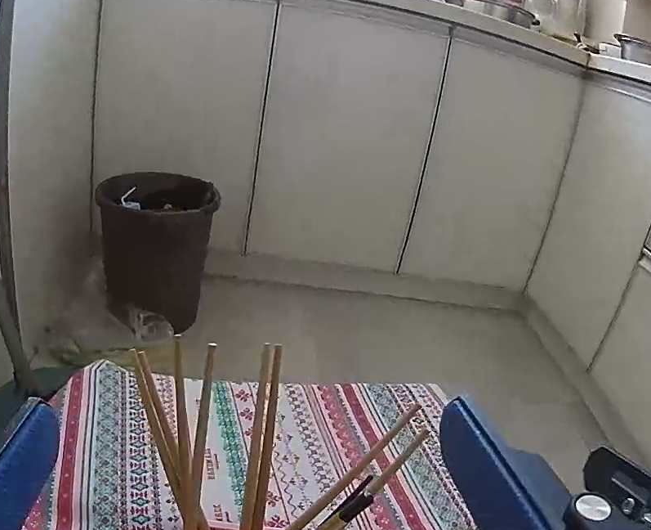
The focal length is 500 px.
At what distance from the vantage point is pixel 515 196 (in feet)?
4.104

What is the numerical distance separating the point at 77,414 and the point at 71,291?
59.5 centimetres

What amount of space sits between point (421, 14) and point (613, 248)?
678 mm

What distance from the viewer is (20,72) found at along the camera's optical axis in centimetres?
64.2

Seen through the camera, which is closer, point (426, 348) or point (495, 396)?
point (495, 396)

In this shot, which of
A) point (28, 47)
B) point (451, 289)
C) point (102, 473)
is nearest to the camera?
point (102, 473)

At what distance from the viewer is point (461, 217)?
4.148 feet

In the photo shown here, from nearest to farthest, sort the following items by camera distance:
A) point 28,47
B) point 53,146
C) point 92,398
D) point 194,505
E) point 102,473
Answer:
1. point 194,505
2. point 102,473
3. point 92,398
4. point 28,47
5. point 53,146

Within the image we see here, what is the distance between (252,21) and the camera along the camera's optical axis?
3.282 ft

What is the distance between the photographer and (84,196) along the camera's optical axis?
1075 millimetres

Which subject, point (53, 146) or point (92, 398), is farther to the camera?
point (53, 146)

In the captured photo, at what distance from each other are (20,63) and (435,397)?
0.779m

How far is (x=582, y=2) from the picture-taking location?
1.398 meters

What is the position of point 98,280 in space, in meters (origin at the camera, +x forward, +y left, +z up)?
(0.961, 0.464, -0.031)

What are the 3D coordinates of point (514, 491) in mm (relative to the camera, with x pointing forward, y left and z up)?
(83, -36, -41)

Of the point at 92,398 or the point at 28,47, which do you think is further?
the point at 28,47

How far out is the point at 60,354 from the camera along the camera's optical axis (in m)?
0.850

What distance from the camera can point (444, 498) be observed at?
451 mm

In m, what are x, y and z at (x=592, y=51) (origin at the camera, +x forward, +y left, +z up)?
(1.238, -0.807, 0.615)

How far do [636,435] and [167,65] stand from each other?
1.281m

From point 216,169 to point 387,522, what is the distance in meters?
0.913

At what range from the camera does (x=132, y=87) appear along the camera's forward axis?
3.386 feet

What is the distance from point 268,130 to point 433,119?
0.389m
